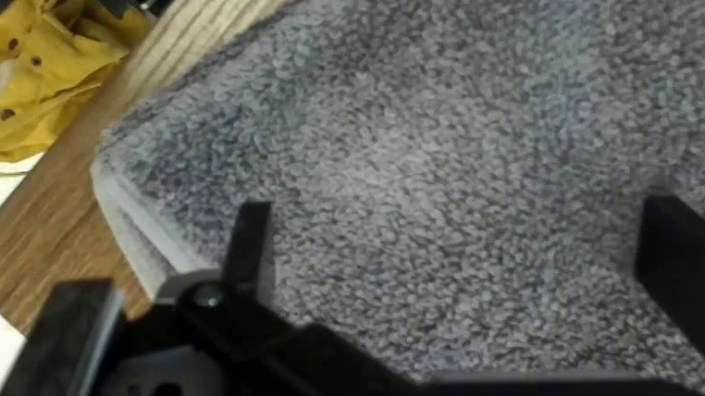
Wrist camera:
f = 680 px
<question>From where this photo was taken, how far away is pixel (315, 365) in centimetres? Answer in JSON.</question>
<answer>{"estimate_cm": 9.1}</answer>
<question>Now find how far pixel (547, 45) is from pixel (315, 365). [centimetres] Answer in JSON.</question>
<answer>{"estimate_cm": 9.9}</answer>
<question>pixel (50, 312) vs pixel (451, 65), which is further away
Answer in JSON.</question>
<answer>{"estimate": "pixel (451, 65)"}</answer>
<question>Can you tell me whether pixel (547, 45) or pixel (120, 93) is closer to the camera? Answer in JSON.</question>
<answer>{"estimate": "pixel (547, 45)"}</answer>
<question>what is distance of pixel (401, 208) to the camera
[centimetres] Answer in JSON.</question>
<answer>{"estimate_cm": 17.1}</answer>
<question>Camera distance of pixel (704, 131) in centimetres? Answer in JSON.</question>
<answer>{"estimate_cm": 15.5}</answer>
